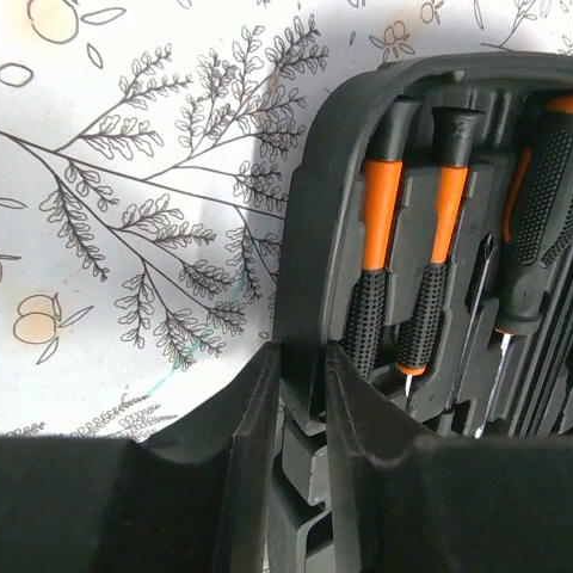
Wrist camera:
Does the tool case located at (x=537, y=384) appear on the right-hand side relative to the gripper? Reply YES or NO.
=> YES
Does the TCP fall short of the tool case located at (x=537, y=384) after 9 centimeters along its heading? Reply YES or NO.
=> NO
